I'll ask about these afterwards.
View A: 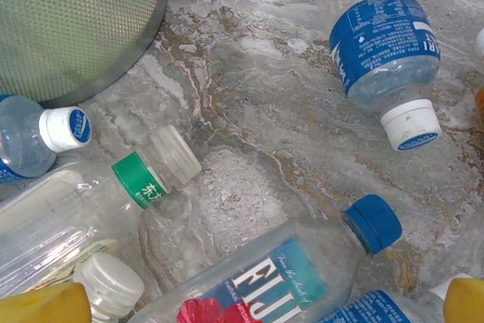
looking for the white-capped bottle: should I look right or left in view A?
Left.
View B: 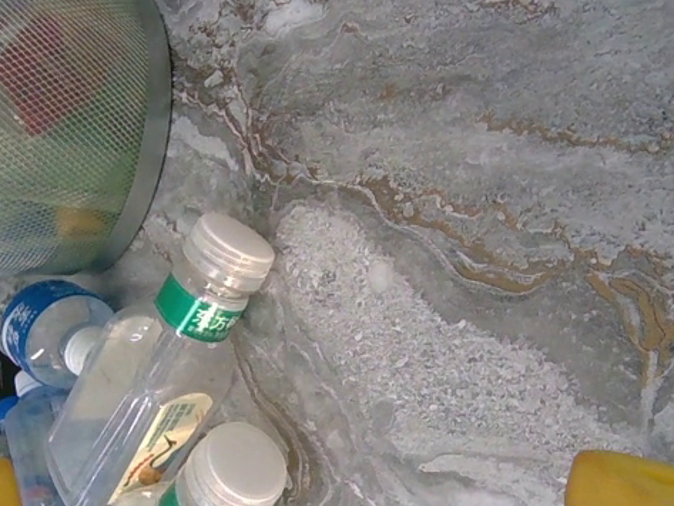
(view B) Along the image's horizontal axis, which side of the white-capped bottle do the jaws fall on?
Right.
